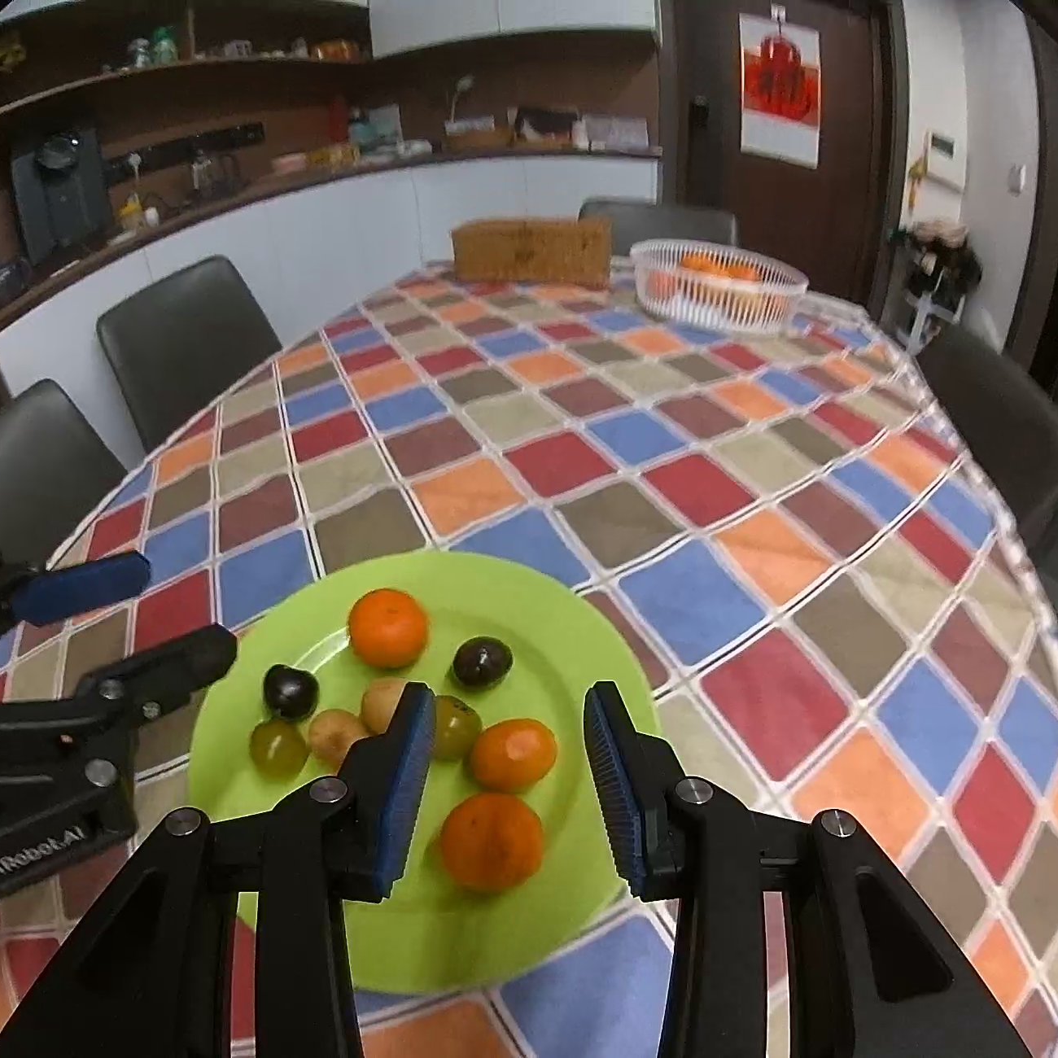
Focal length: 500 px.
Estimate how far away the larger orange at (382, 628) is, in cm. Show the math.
True size ≈ 4.0 cm
Edge pixels: (347, 628), (428, 628)
Apparent size = 428 - 347 = 81 px
Distance = focal length · true size / apparent size = 500 · 4.0 / 81 = 24.7 cm
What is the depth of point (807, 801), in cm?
18.5
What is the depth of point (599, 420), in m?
0.409
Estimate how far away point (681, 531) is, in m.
0.311
